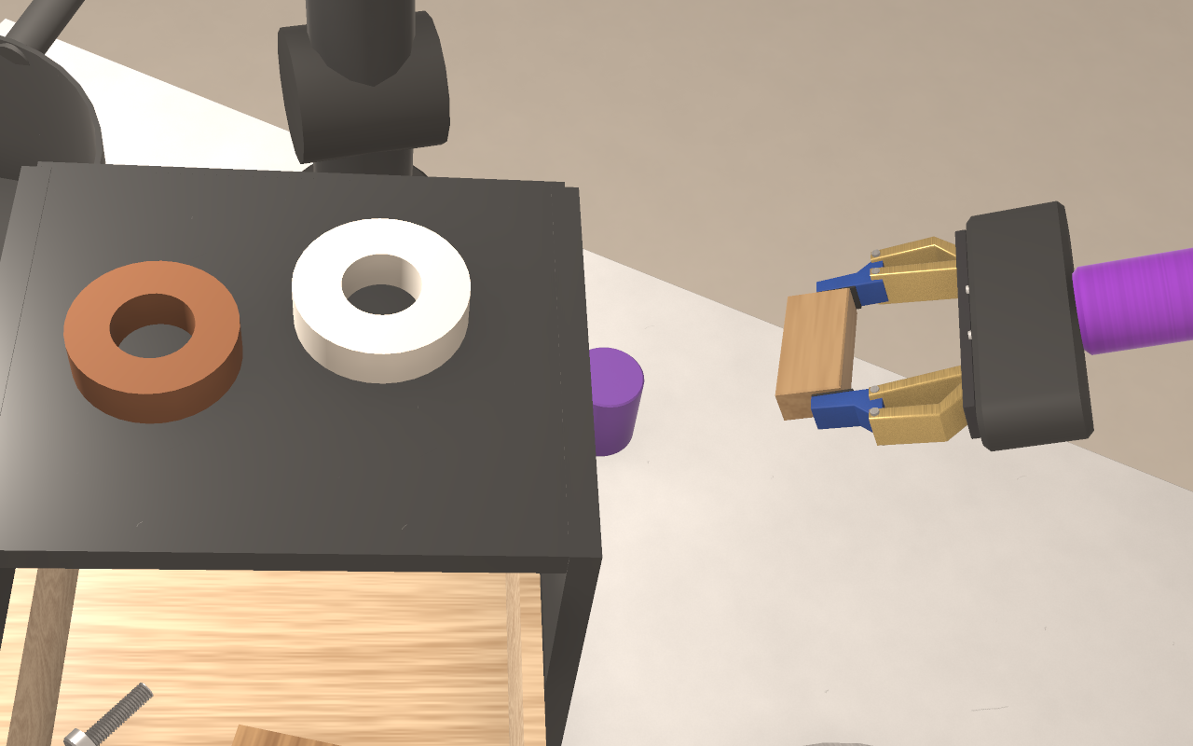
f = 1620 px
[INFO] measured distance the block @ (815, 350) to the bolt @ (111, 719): 388 mm
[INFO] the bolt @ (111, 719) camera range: 640 mm
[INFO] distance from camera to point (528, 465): 626 mm
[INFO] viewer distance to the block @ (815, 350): 830 mm
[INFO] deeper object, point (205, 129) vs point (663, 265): Point (663, 265)
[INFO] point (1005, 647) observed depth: 855 mm
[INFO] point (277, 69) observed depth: 2050 mm
